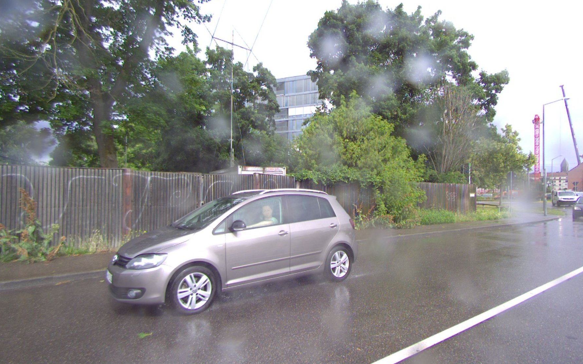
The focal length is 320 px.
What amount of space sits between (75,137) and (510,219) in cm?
2426

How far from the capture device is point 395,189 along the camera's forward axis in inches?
578

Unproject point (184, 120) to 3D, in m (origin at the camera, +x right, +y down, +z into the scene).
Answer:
(-9.18, -5.06, 28.01)

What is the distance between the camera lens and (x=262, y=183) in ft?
36.6

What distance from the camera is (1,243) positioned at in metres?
6.84

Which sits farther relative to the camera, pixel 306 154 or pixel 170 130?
pixel 170 130

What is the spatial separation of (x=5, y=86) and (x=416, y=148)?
20.8m

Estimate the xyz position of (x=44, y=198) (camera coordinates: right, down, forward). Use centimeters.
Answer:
(-587, 38, 777)

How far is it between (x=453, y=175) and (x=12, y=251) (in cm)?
2006

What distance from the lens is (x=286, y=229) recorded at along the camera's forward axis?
16.4 ft

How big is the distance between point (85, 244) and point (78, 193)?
123cm

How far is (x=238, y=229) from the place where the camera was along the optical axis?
4.60 m

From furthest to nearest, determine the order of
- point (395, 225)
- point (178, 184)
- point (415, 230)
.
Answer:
point (395, 225)
point (415, 230)
point (178, 184)

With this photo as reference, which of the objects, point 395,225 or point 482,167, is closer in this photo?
point 395,225

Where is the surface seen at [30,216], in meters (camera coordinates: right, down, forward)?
(-5.89, 0.76, 7.38)

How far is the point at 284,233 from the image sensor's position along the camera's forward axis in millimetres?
5025

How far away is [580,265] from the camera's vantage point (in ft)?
21.7

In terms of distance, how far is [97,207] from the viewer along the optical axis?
8.37 m

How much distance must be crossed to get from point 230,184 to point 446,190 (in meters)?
13.2

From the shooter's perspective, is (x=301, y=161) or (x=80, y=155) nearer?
(x=301, y=161)

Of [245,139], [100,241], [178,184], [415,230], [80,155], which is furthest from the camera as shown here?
[245,139]

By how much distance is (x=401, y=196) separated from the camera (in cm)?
1501

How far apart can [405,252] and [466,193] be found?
27.2ft
